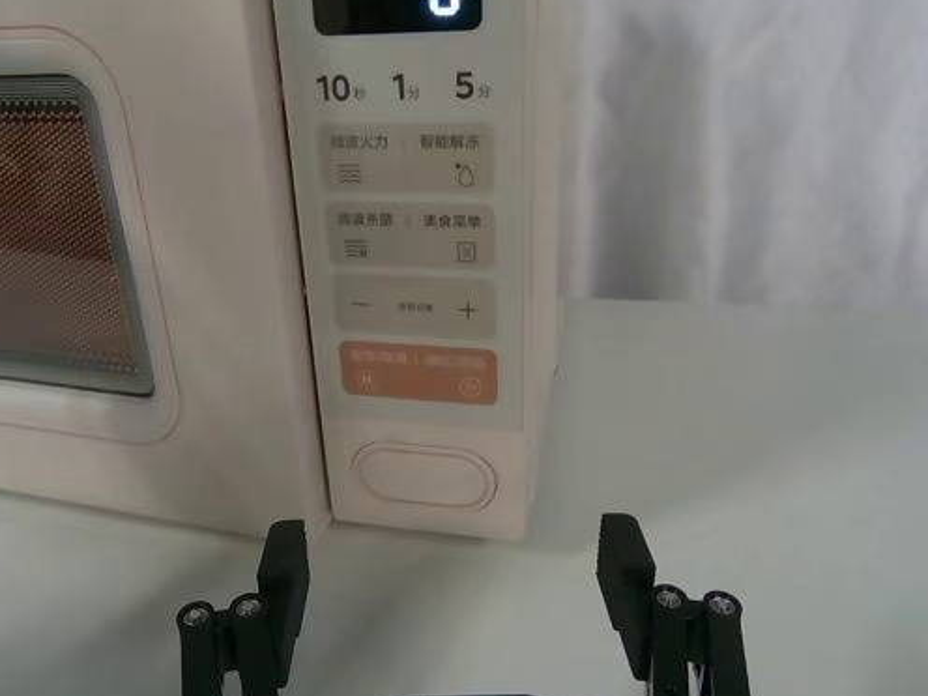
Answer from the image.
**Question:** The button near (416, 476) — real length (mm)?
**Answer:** 56 mm

